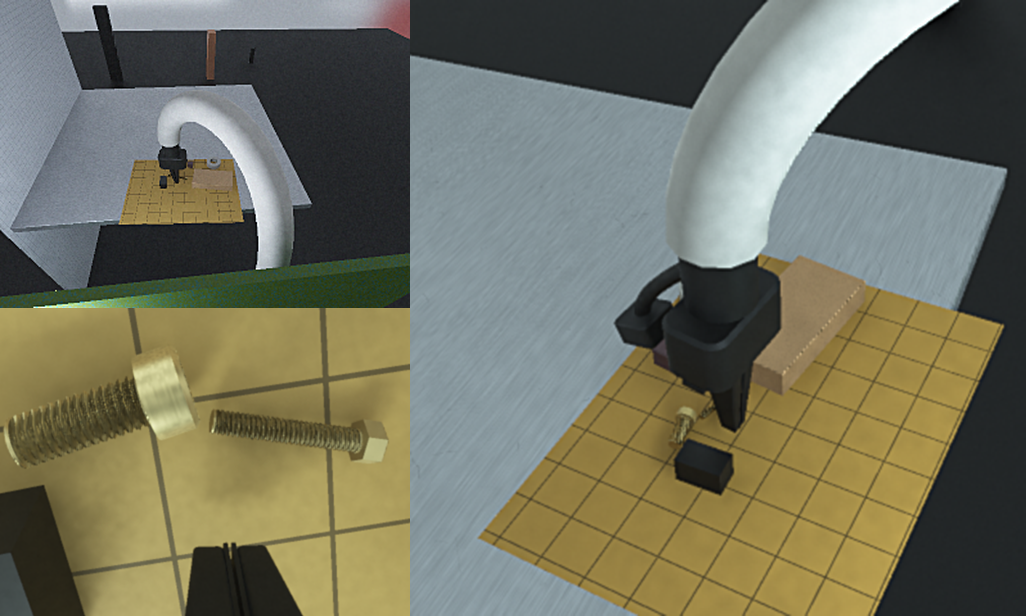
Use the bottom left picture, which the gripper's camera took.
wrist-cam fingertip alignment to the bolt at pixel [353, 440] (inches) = right: 1.1 and up: 1.1
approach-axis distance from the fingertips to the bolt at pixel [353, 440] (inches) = 0.3
